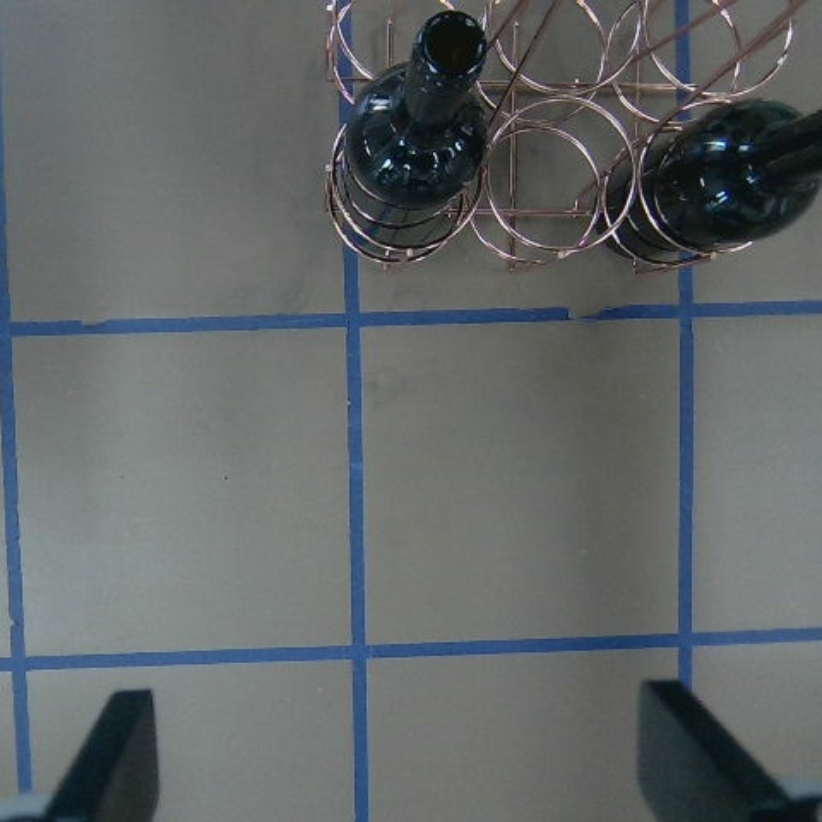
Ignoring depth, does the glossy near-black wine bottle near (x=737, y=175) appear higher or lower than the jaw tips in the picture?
higher
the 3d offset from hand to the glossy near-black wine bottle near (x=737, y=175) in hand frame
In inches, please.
right: 7.2 in, up: 6.0 in, forward: 9.3 in
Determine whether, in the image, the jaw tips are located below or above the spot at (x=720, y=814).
above
